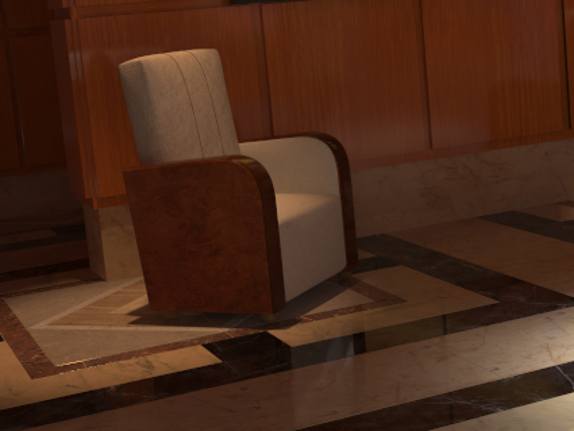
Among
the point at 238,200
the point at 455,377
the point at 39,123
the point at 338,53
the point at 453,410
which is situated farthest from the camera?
the point at 39,123

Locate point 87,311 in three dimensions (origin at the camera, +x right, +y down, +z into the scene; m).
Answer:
(-0.77, 0.37, 4.78)

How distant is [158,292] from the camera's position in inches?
176

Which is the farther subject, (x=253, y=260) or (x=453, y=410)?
(x=253, y=260)

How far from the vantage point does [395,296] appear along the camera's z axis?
4494 millimetres

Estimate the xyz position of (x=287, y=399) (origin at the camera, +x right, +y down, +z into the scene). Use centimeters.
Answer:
(0, 52, 348)

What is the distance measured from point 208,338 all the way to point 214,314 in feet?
1.08

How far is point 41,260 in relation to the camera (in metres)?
5.89

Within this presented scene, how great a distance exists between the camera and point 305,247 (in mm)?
4451

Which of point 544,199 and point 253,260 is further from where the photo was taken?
point 544,199

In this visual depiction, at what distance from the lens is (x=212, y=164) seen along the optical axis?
4.25 meters

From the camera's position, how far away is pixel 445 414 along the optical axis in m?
3.21

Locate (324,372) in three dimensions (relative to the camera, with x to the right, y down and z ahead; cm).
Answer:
(12, 48, 368)

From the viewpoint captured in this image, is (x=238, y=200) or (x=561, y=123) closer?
(x=238, y=200)

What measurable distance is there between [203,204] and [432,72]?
1.78 metres

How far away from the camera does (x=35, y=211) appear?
7.31 metres

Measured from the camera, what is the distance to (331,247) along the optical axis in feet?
15.2

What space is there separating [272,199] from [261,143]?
2.17 feet

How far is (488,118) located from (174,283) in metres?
2.07

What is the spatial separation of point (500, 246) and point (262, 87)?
1.27 m

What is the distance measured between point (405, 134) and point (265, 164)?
102 cm

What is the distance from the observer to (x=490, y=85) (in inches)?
227

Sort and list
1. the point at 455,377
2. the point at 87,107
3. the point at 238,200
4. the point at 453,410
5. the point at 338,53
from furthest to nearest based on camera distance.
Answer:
the point at 338,53 > the point at 87,107 > the point at 238,200 > the point at 455,377 > the point at 453,410
